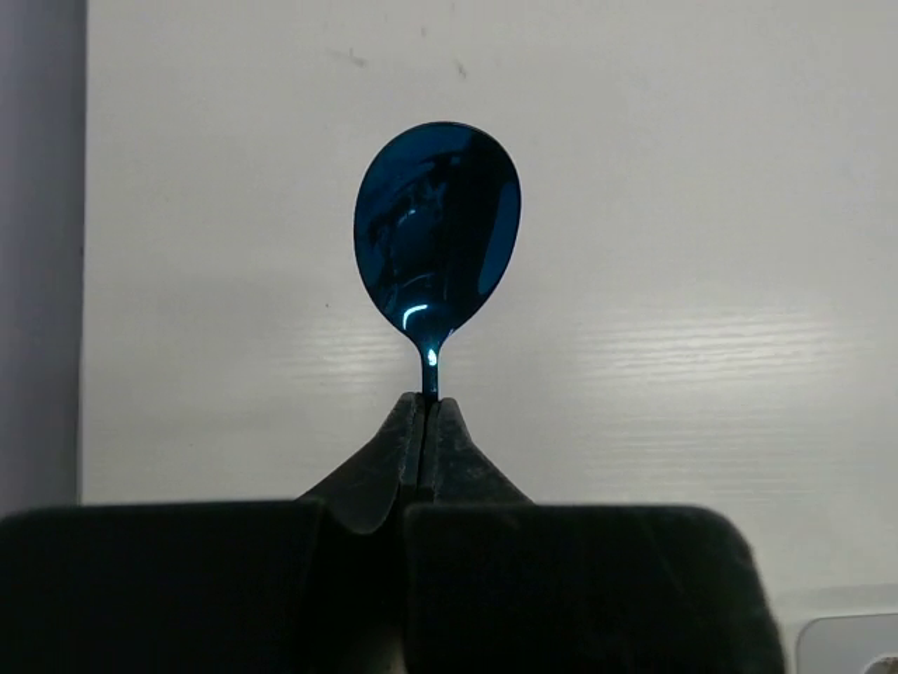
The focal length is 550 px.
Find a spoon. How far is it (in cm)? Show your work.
Position in the image: (438, 204)
Opposite edges: (355, 214), (494, 287)
Apparent size = √((494 - 355)² + (287 - 214)²) = 157 px
Real size ≈ 3.9 cm
Distance from the camera = focal length · real size / apparent size = 550 · 3.9 / 157 = 13.7 cm
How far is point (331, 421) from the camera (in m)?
0.27
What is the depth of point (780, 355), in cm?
28.3
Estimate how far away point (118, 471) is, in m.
0.26
